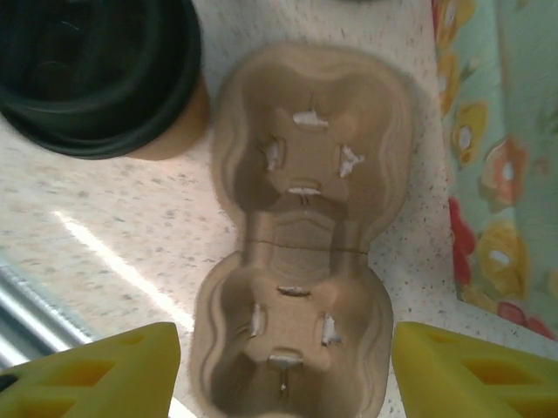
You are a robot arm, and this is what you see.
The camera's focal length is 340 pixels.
Operator: Estimate the distance from the camera to the coffee at (x=96, y=70).
1) 2.6 cm 2) 12.2 cm 3) 5.7 cm
Robot: 2) 12.2 cm
Operator: Would the carrier at (x=296, y=252) be more than 23 cm from the camera in this shot?
1) Yes 2) No
Robot: 2) No
Operator: What's the z-distance of the point at (x=56, y=331) from the camera?
1) 21.7 cm 2) 34.1 cm 3) 8.8 cm 4) 13.8 cm
Robot: 1) 21.7 cm
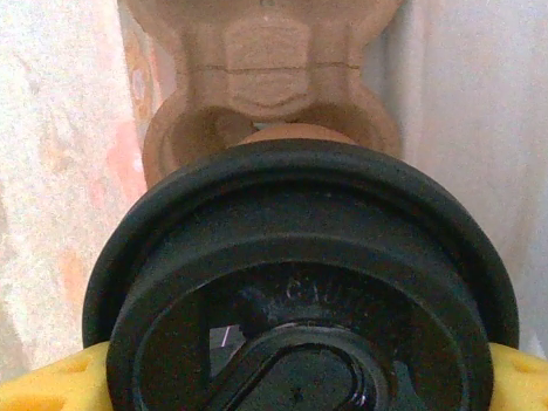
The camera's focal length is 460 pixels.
Operator: Estimate the distance from the camera to the takeout coffee at (x=300, y=255).
1) 6.9 cm 2) 29.4 cm 3) 14.2 cm
Robot: 1) 6.9 cm
Operator: Would the point at (x=163, y=187) be more than 20 cm from the camera in this shot?
1) Yes 2) No
Robot: 2) No
Operator: What's the z-distance of the point at (x=116, y=371) from the camera?
1) 7.9 cm 2) 16.1 cm 3) 33.1 cm
Robot: 1) 7.9 cm
